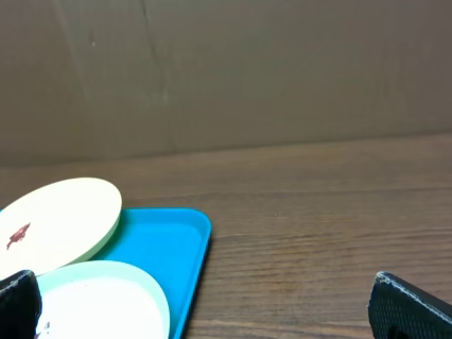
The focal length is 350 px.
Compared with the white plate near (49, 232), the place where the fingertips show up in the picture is lower.
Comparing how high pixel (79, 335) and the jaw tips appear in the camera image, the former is lower.
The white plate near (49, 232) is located 16.7 in from the end effector's fingertips.
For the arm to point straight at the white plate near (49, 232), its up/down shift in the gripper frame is 8.0 in down.
